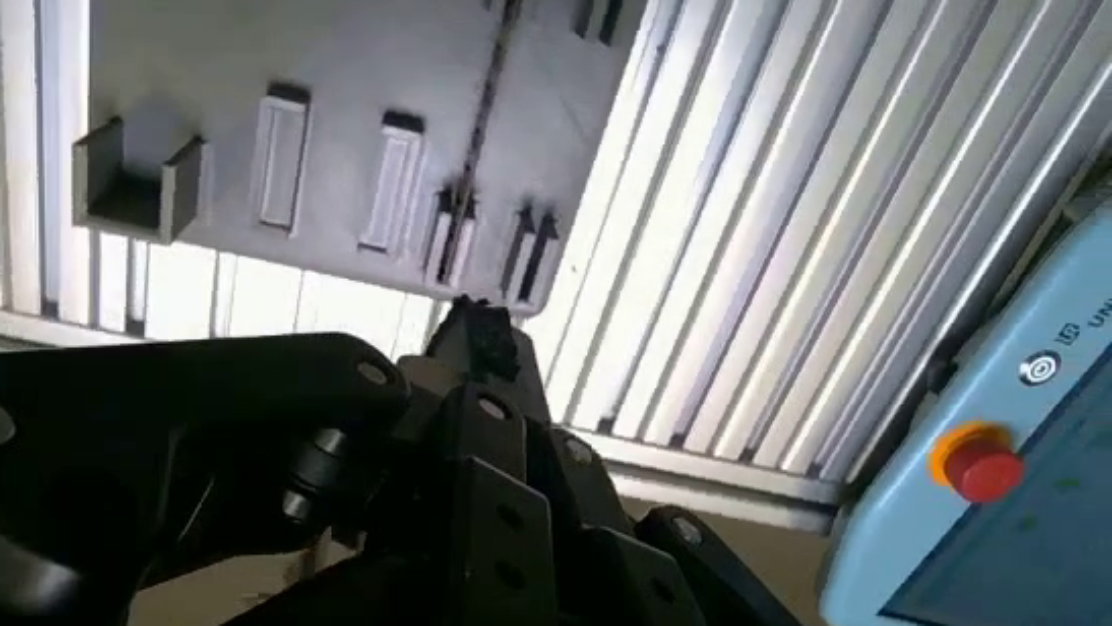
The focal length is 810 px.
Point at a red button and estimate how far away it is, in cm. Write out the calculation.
Location: (982, 468)
Edge pixels: (959, 445), (1006, 492)
Size in the image = √((1006 − 959)² + (492 − 445)²) = 66 px
Real size ≈ 2.9 cm
Distance from the camera = focal length × real size ÷ size in the image = 810 × 2.9 ÷ 66 = 35.6 cm
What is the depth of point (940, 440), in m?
0.369
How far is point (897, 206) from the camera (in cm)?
35.5
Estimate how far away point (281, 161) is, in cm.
33.0
